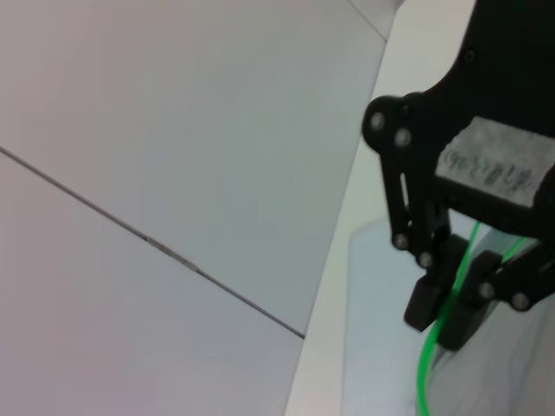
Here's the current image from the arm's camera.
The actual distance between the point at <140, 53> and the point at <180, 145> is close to 7.6 centimetres.
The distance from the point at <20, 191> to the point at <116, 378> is 13.6 centimetres.
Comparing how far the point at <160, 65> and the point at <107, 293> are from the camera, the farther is the point at <160, 65>.
